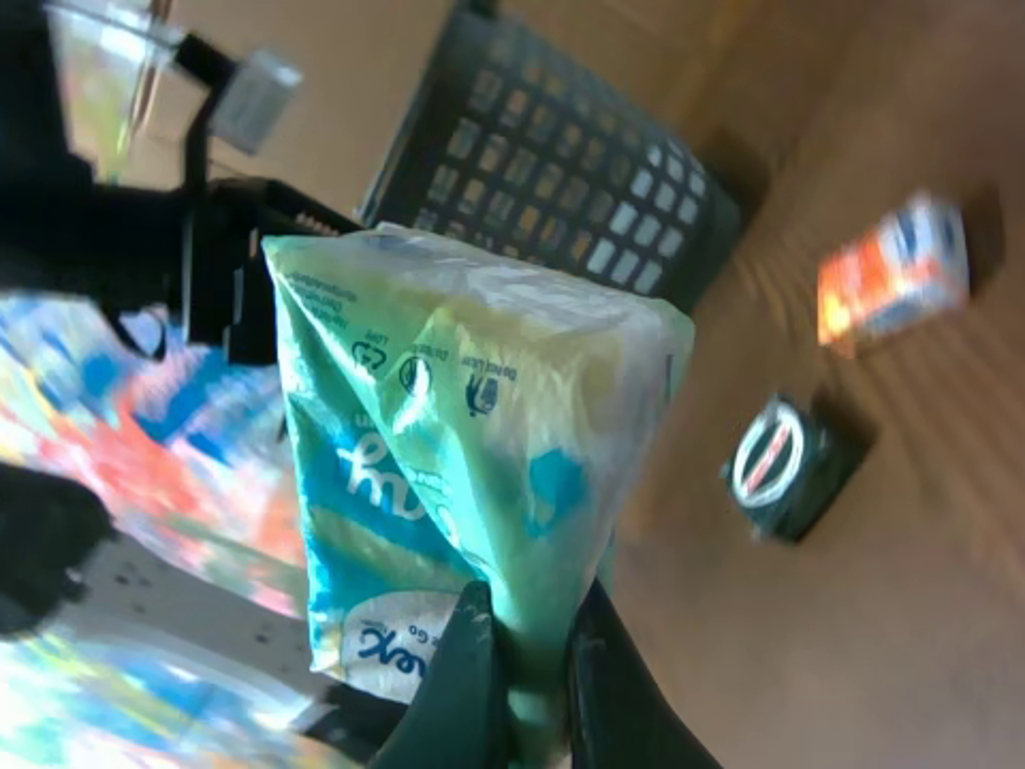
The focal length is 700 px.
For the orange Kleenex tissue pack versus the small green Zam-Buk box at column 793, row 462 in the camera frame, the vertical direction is up.
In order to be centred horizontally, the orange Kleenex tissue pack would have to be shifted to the left.
